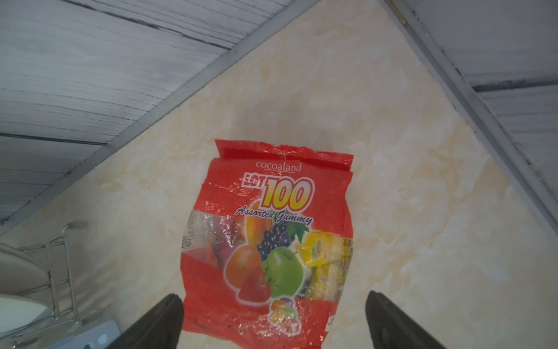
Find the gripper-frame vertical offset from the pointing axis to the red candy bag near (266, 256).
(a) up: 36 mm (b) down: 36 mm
b
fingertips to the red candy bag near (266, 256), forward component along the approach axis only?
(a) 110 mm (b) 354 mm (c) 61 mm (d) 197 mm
c
